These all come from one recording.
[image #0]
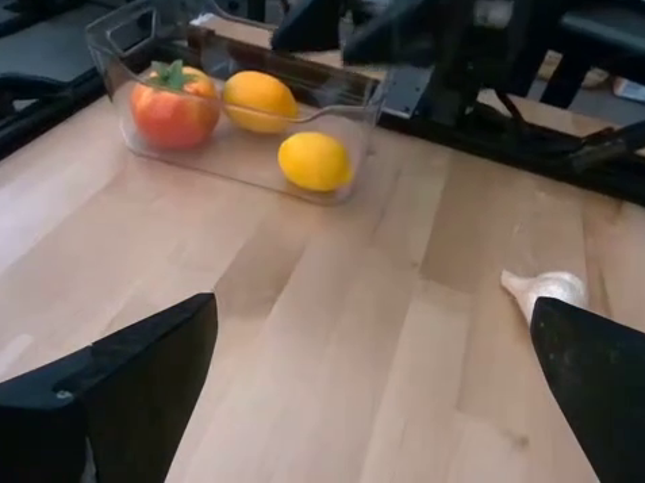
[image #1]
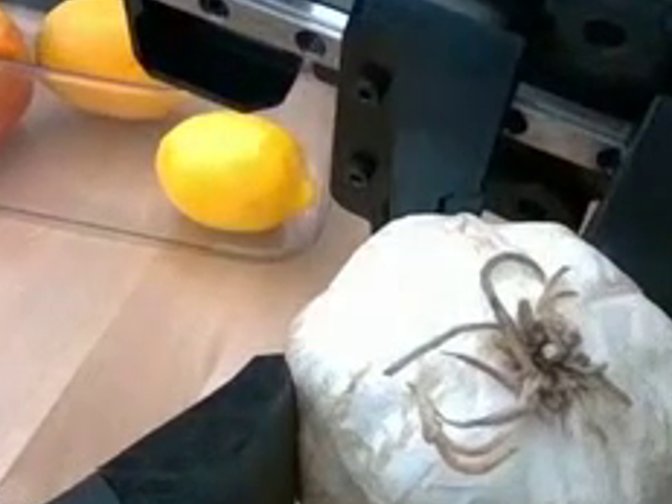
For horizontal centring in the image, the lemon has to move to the right.
